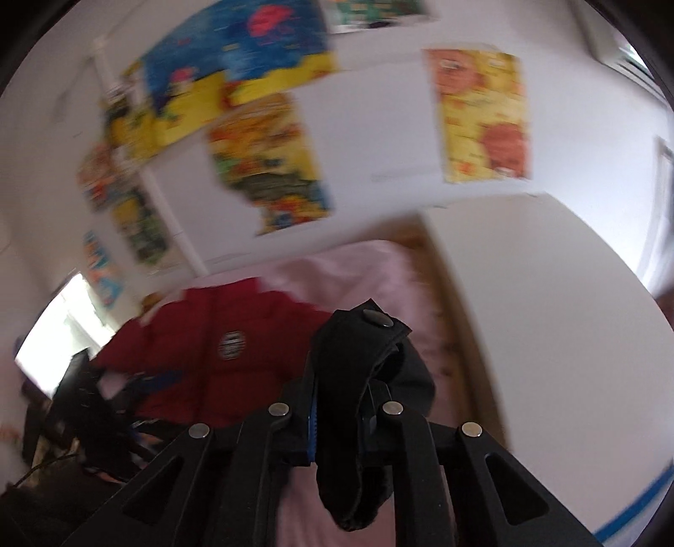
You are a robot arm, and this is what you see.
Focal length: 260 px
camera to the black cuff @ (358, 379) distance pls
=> 8.4 cm.
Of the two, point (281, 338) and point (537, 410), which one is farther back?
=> Point (281, 338).
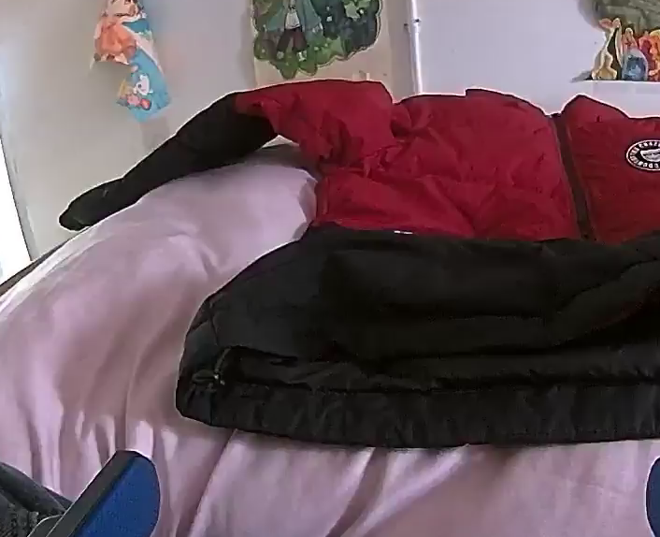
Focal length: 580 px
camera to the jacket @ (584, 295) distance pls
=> 23.6 cm.
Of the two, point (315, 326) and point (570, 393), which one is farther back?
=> Point (315, 326).
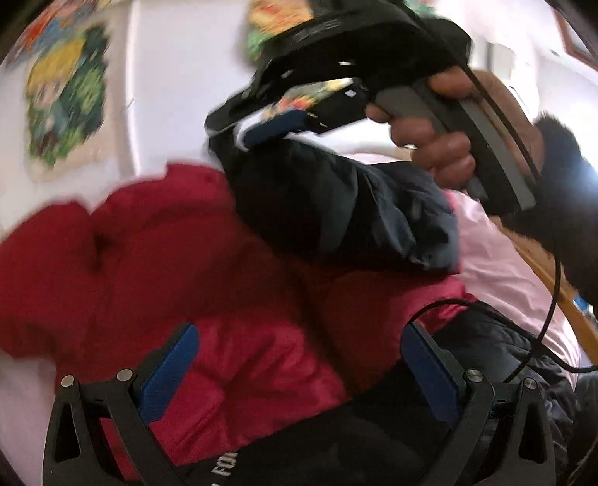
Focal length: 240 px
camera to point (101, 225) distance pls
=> 18.9 cm.
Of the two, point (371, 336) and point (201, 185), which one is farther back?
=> Point (201, 185).
